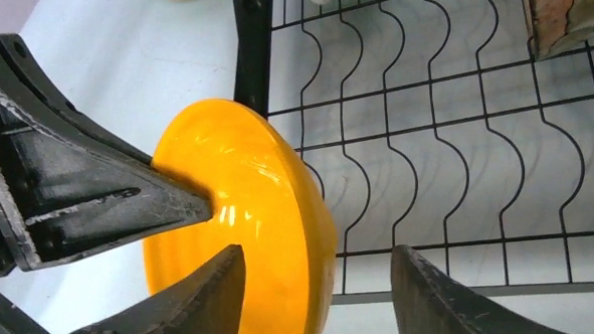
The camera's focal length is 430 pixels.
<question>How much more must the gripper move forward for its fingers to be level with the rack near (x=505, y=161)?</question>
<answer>12.4 centimetres.</answer>
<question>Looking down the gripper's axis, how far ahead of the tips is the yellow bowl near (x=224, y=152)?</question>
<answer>5.9 centimetres.</answer>
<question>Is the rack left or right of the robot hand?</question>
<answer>Right.</answer>
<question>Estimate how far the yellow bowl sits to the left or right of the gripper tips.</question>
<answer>4.1 centimetres left.</answer>
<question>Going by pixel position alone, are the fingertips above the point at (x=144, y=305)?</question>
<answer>Yes.</answer>
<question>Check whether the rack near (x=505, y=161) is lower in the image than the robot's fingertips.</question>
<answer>No.</answer>
